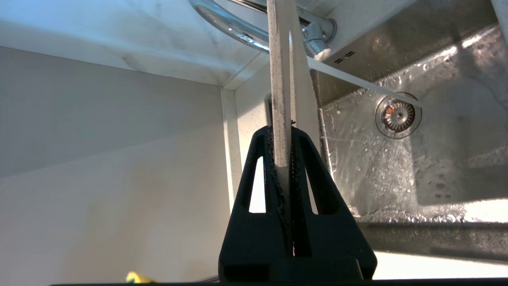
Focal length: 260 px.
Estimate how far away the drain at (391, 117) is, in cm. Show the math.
True size ≈ 10.7 cm
Endpoints: (375, 111), (416, 127)
Apparent size = √((416 - 375)² + (127 - 111)²) = 44 px
Distance = focal length × true size / apparent size = 260 × 10.7 / 44 = 63.2 cm
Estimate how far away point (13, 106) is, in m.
0.547
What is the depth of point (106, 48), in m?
0.599
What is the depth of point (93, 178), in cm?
60.4
